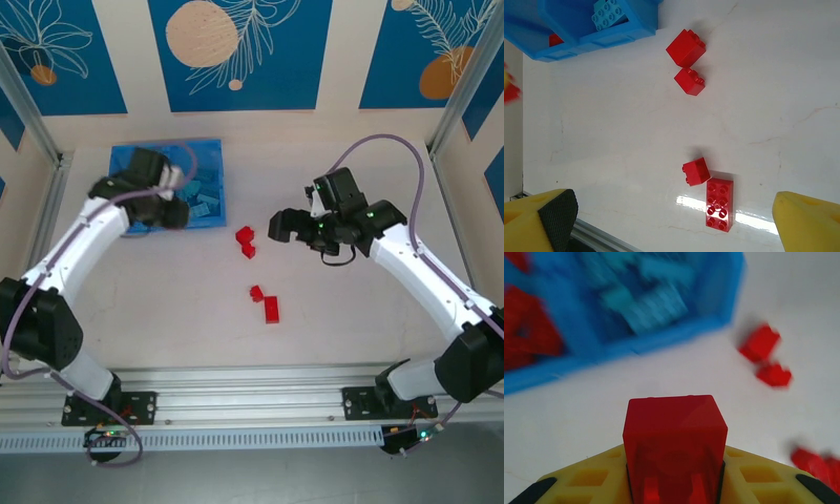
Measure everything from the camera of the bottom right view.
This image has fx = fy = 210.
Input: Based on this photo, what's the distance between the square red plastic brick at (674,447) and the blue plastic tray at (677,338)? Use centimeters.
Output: It's about 17.1cm.
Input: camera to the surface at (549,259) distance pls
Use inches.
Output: I'd say 6.0in.
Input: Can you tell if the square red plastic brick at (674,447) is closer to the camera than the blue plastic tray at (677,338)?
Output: Yes
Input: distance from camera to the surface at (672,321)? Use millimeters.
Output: 234mm or so.
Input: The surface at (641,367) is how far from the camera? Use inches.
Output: The depth is 10.5in.
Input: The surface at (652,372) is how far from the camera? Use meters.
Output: Depth: 0.269m.
